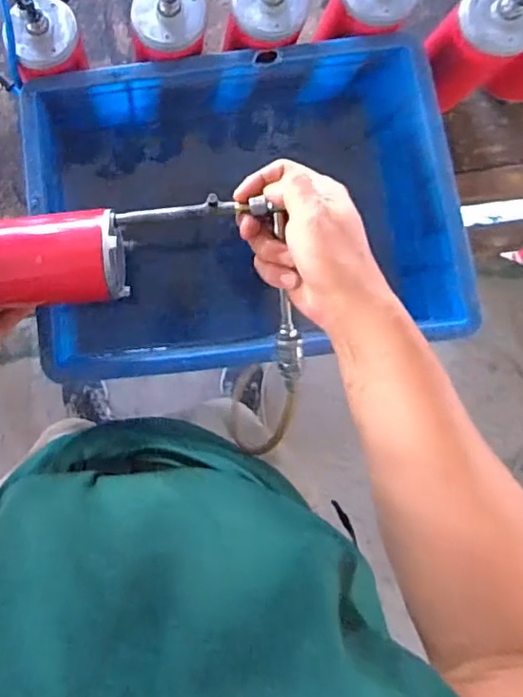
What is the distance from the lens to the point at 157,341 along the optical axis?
65.5 centimetres

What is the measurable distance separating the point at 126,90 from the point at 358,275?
29.8 centimetres

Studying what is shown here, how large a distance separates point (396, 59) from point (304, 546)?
0.463 metres

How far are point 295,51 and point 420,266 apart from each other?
0.249m

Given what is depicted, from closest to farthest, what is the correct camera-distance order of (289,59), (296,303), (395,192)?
(296,303) → (289,59) → (395,192)

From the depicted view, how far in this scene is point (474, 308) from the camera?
1.786 ft

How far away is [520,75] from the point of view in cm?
67.2

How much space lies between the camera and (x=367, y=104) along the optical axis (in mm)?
623

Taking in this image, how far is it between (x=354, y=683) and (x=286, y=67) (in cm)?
47.3

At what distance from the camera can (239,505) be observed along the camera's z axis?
44.6cm

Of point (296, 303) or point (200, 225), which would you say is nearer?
point (296, 303)

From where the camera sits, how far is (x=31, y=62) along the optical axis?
1.440ft

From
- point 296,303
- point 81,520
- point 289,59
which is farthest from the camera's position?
point 289,59

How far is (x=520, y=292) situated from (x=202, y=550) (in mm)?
1357

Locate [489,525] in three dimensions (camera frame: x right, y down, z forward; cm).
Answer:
(12.7, 9.5, 39.8)

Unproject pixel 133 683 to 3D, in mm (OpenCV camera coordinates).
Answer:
(-59, 136, 264)

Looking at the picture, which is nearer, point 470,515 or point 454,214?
point 470,515

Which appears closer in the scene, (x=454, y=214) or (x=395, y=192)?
(x=454, y=214)

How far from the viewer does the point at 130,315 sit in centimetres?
63.2

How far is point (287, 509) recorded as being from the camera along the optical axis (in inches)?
19.20

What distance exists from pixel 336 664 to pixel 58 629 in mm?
129

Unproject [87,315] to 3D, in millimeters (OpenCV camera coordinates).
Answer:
(-198, -39, 599)

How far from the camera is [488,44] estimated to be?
518mm
